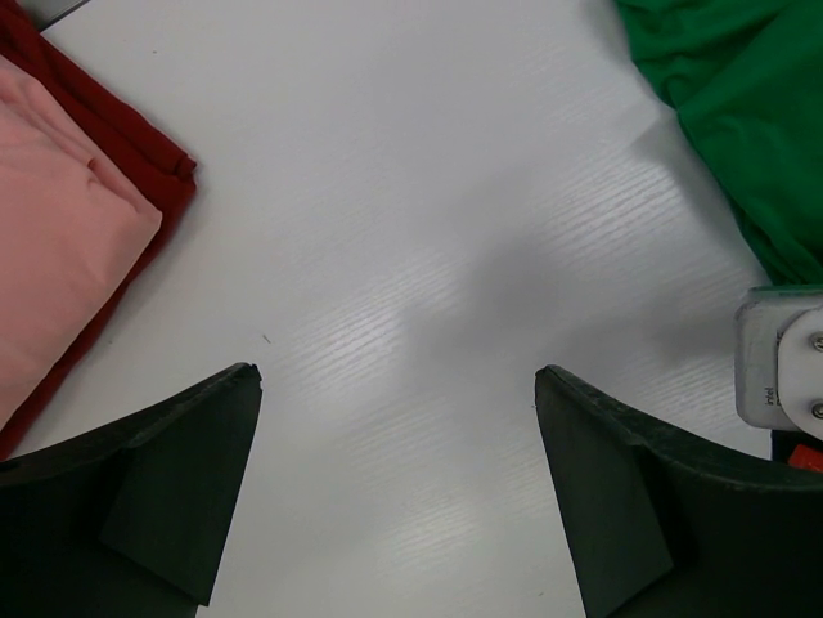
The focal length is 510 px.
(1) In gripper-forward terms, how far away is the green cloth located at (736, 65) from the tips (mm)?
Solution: 170
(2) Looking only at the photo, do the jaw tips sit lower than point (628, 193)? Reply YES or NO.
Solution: YES
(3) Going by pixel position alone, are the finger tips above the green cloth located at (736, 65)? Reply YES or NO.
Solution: NO
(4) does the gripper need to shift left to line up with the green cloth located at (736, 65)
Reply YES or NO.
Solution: NO
